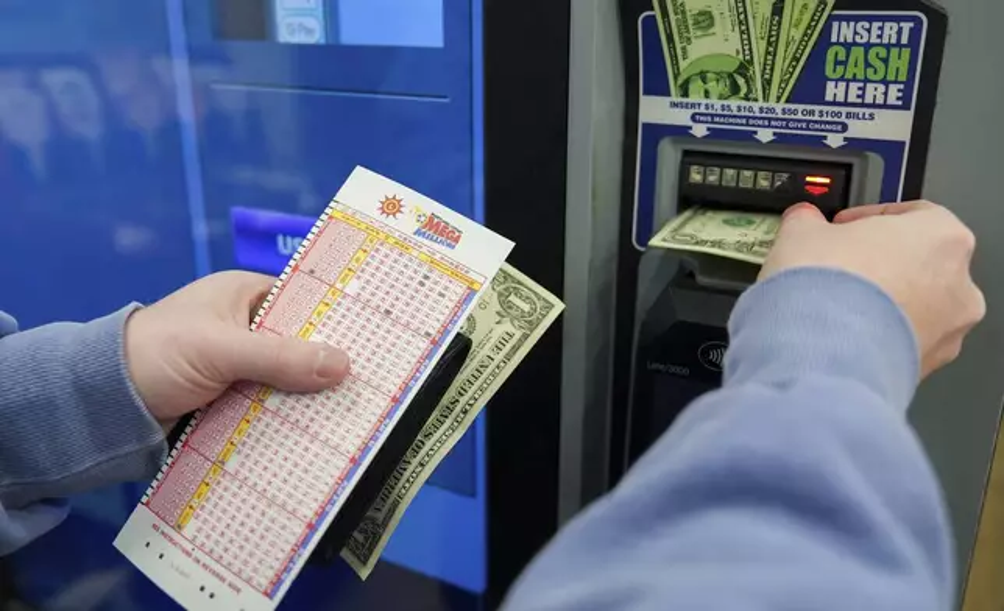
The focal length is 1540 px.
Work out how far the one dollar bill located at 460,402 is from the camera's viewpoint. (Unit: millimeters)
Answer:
Approximately 776 mm
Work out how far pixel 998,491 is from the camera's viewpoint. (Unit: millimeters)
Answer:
Approximately 776 mm
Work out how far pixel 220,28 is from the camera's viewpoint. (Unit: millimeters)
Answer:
Approximately 897 mm
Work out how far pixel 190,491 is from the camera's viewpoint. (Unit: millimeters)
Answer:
Approximately 765 mm
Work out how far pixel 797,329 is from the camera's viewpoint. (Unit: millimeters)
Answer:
Approximately 603 mm
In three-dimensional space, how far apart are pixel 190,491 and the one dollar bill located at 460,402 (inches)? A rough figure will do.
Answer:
Approximately 6 in
